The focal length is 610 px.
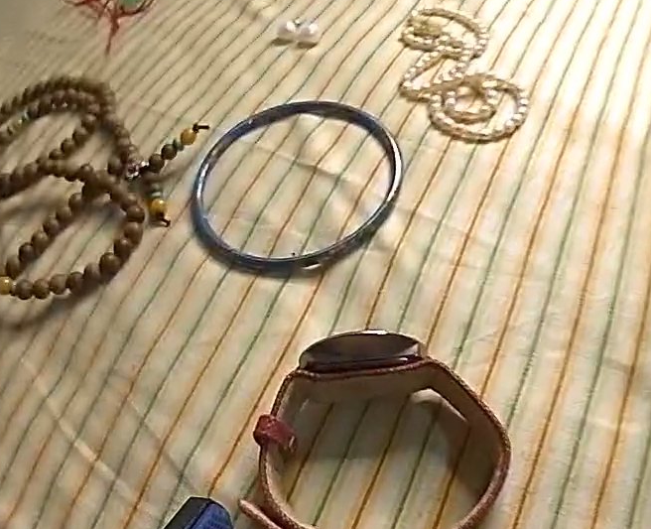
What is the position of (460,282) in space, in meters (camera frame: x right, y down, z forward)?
(0.039, 0.005, 0.171)

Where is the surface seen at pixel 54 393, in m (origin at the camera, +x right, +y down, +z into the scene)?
(-0.086, 0.036, 0.173)

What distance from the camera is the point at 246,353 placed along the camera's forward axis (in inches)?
6.67

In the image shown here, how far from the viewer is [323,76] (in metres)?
0.23

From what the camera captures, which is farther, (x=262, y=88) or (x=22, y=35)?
(x=22, y=35)

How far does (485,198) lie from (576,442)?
8.2cm

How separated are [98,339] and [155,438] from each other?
0.04 metres

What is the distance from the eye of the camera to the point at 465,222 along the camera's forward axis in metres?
0.18

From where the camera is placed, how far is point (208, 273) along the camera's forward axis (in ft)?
0.61

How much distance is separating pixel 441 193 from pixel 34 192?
0.16 metres

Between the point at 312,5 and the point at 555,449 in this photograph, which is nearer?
the point at 555,449

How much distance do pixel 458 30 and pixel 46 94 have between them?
0.606 feet

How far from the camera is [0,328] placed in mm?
190

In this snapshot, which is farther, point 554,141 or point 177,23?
point 177,23

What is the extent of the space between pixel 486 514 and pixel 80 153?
0.20 metres

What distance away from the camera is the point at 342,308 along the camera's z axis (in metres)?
0.17

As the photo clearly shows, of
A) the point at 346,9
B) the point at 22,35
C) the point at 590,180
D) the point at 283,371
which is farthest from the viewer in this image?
the point at 22,35

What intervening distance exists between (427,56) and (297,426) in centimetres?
14.9

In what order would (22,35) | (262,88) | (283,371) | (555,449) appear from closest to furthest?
(555,449) → (283,371) → (262,88) → (22,35)

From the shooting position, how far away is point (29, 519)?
0.15 metres

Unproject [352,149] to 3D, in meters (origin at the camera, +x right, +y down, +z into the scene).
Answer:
(0.008, -0.039, 0.205)

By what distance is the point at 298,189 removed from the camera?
0.20 metres

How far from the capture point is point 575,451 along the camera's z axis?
0.458ft
